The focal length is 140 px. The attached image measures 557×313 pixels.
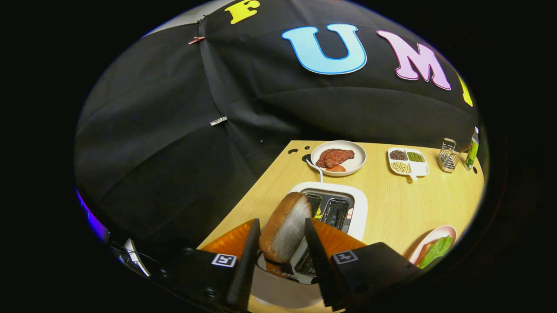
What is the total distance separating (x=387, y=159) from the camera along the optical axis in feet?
1.38

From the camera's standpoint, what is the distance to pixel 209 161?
0.73 metres

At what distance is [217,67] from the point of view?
0.59 metres

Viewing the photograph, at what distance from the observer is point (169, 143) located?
1.761 ft

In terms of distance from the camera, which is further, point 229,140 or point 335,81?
point 229,140

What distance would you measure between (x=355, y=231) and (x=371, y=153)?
45.5 centimetres

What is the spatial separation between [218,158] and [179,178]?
10.67 inches

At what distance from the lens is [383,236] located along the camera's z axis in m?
0.23

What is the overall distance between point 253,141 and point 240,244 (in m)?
0.85

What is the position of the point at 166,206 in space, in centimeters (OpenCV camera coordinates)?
(-61.2, 26.6, 52.6)

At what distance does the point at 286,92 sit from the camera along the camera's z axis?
0.60 meters

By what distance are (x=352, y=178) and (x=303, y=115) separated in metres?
0.42

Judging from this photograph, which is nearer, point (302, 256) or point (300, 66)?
point (302, 256)

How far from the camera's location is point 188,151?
0.62 meters

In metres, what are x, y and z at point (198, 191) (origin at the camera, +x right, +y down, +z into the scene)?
(-0.474, 0.192, 0.688)

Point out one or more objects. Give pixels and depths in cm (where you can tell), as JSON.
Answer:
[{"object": "round plate", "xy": [356, 152], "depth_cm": 50.3}, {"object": "divided dish", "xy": [424, 168]}, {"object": "pink-rimmed tray", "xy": [435, 237]}, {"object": "bread slice", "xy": [285, 228], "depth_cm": 12.0}, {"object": "toaster", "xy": [354, 208], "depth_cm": 15.9}]

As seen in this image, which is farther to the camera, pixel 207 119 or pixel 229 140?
pixel 229 140

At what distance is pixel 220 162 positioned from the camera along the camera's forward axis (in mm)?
796
